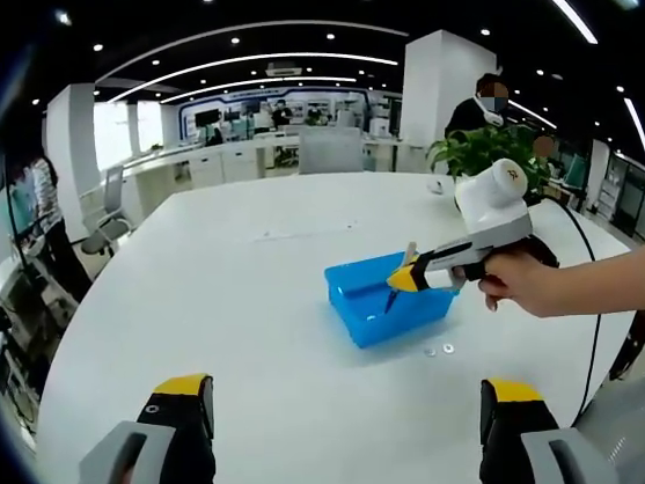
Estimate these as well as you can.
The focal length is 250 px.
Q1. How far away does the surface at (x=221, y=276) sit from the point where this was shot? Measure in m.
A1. roughly 0.430 m

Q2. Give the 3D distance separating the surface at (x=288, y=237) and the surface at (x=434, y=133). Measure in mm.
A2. roughly 2722 mm

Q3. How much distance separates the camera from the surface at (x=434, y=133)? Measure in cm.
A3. roughly 249.9 cm

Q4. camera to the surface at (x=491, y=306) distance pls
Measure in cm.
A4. roughly 21.9 cm

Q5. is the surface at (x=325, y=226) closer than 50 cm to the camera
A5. no

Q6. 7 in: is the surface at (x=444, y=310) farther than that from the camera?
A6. yes

